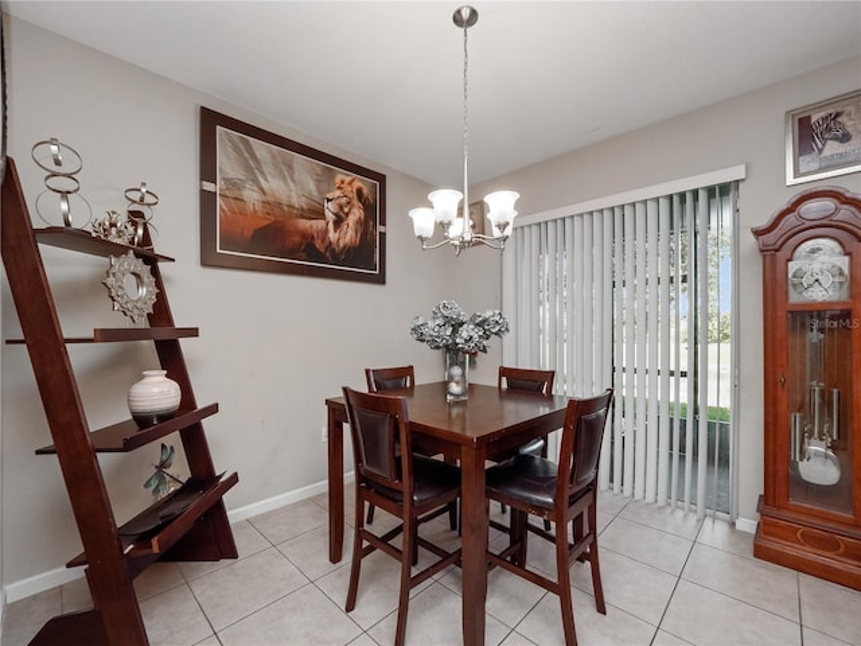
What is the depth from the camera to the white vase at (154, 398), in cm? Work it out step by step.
Edge pixels: (152, 369), (152, 425)
Physical size across the line of sight ≈ 25.1 cm
Size in the image = 425 − 369 = 56 px
Focal length ≈ 370 px
Depth = focal length × physical size ÷ size in the image = 370 × 25.1 ÷ 56 = 165.8 cm
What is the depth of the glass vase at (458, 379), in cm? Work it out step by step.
Edge pixels: (456, 350), (456, 401)
Physical size across the line of sight ≈ 29.0 cm
Size in the image = 401 − 350 = 51 px
Depth = focal length × physical size ÷ size in the image = 370 × 29.0 ÷ 51 = 210.4 cm
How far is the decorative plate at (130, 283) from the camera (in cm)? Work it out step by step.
Edge pixels: (132, 250), (132, 323)
Physical size across the line of sight ≈ 33.6 cm
Size in the image = 323 − 250 = 73 px
Depth = focal length × physical size ÷ size in the image = 370 × 33.6 ÷ 73 = 170.3 cm
